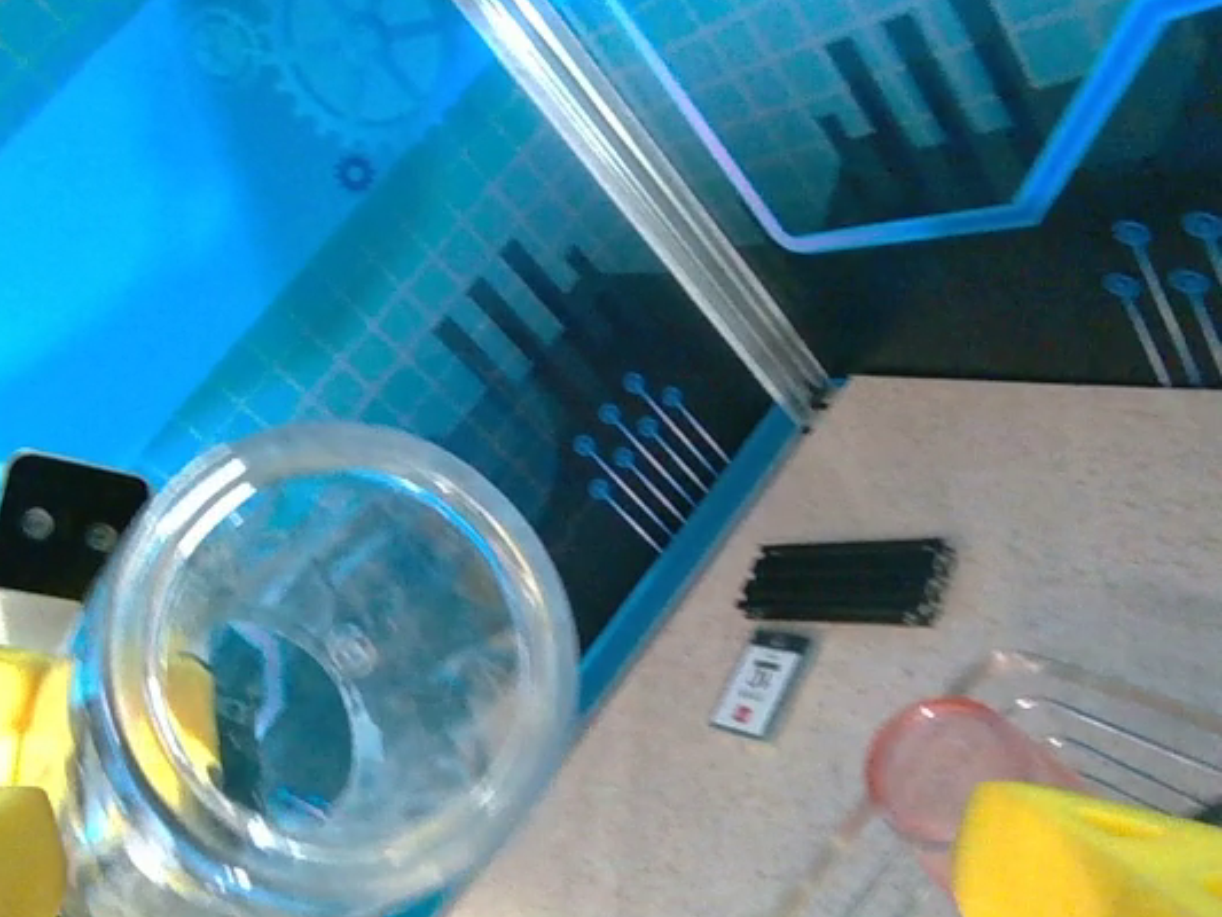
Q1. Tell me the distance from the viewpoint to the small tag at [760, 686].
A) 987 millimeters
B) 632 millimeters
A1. B

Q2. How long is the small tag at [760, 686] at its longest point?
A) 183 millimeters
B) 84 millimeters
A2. B

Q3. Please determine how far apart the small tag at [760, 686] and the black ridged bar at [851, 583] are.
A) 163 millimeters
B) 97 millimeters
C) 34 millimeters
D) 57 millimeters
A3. B

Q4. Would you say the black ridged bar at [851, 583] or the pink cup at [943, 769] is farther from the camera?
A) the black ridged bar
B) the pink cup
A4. A

